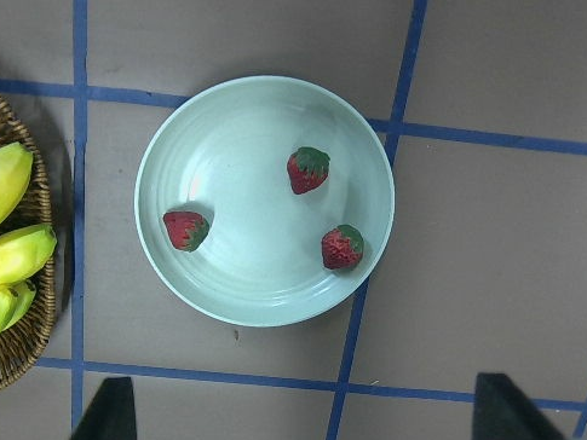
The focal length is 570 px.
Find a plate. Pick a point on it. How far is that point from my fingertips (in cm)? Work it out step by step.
Where the fingertips would meet: at (303, 386), depth ≈ 15.9 cm
Plate: at (253, 143), depth ≈ 43.4 cm
Forward = object depth - fingertip depth = 43.4 - 15.9 = 27.5 cm
Right of the fingertips ≈ -1.9 cm
Down from the fingertips ≈ -12.0 cm
Total distance = sqrt(forward^2 + right^2 + down^2) = sqrt(27.5^2 + (-1.9)^2 + (-12.0)^2) = 30.1 cm
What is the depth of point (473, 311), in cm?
49.8
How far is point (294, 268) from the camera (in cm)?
47.0
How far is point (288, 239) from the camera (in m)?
0.463
